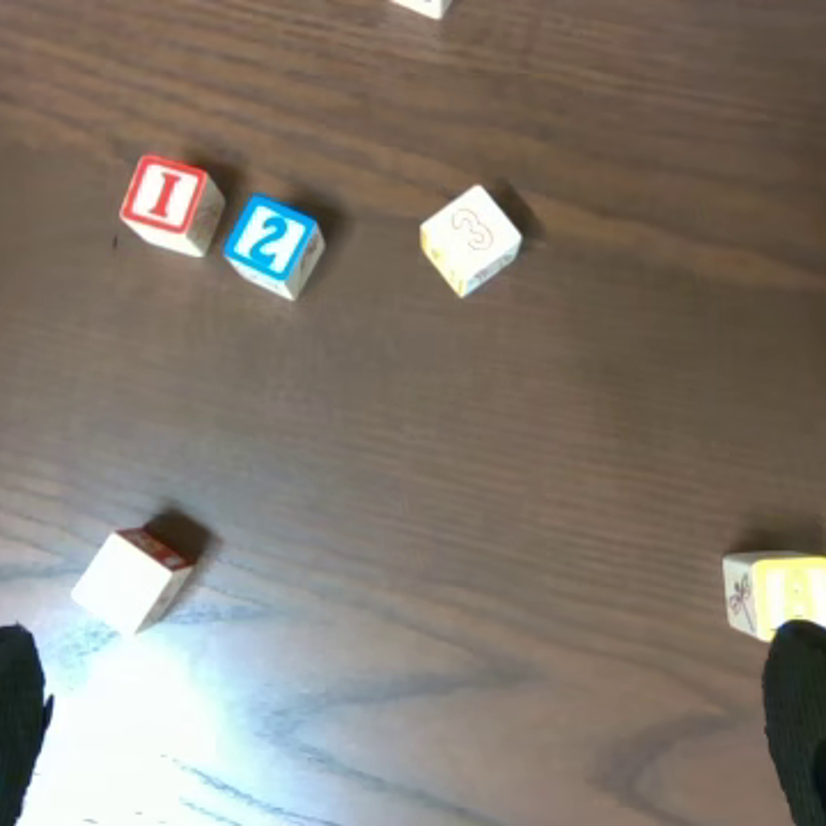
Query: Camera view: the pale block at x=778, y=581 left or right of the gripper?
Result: right
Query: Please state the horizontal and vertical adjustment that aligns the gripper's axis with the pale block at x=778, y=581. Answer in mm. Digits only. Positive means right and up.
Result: [145, -104]
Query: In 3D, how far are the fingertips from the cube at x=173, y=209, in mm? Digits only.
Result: 260
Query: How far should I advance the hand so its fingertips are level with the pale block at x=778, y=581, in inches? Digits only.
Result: 6.2
